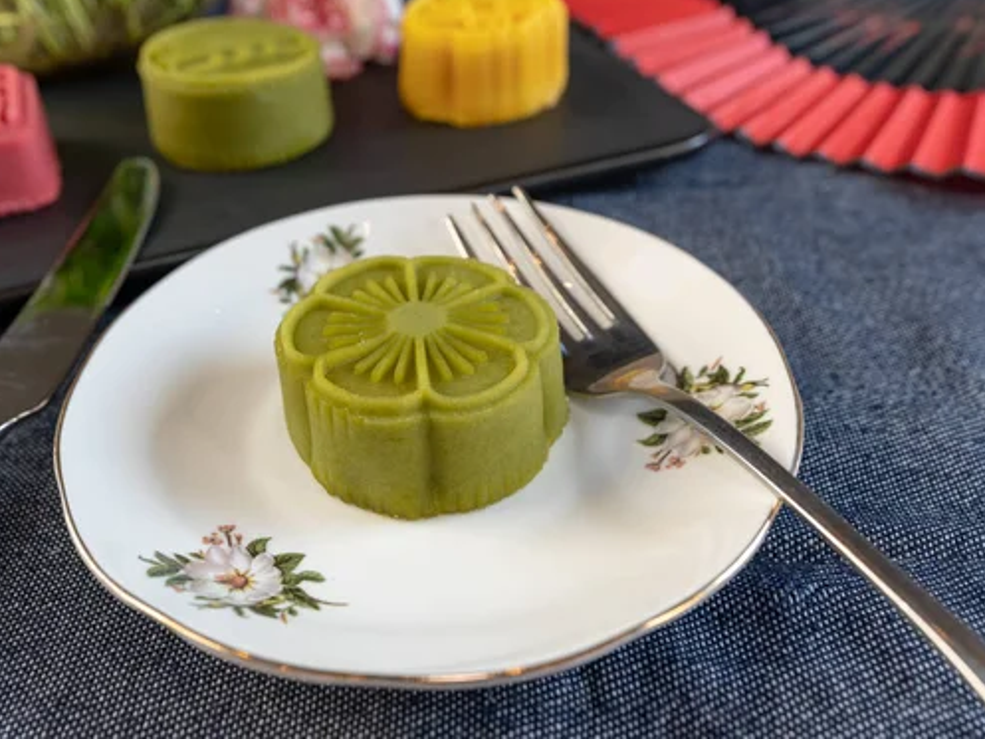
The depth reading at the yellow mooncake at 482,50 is 48.4 cm.
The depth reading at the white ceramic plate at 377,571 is 32.6 cm.
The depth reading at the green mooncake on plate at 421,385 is 33.2 cm.
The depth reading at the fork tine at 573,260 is 38.9 cm.
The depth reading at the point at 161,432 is 35.8 cm.
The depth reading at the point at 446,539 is 33.5 cm.
